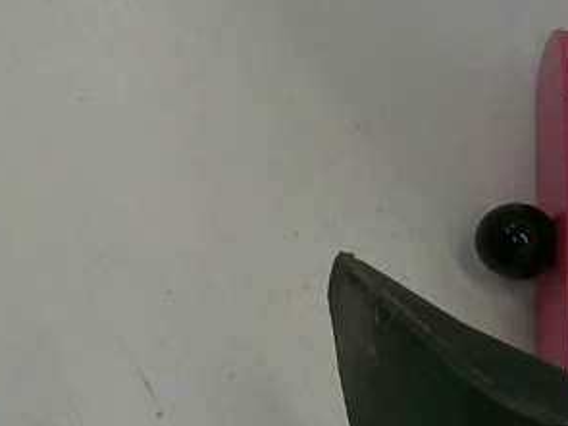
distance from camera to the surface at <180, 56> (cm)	36
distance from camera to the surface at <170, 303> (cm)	33
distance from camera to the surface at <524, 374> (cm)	10
